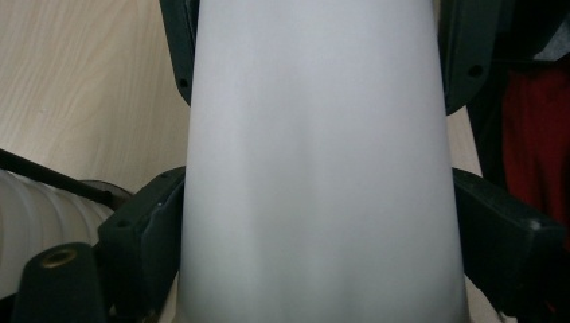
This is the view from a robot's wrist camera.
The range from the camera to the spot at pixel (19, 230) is 9.3 centimetres.
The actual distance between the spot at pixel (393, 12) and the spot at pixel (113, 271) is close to 7.9 centimetres.
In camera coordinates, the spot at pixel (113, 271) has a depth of 6.0 centimetres.
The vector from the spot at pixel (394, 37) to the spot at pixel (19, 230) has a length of 12.2 centimetres.
